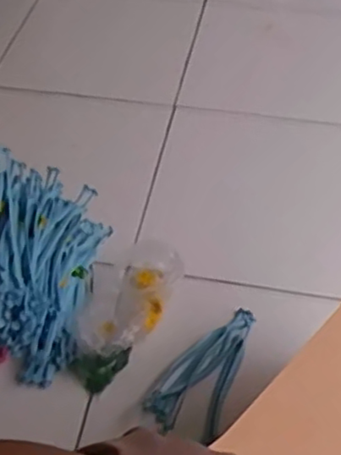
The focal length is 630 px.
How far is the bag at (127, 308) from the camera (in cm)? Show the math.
Endpoints: (173, 248), (73, 373)
Physical size ≈ 22.9 cm
Apparent size = √((173 − 73)² + (373 − 248)²) = 160 px
Distance = focal length × physical size / apparent size = 630 × 22.9 / 160 = 90.2 cm
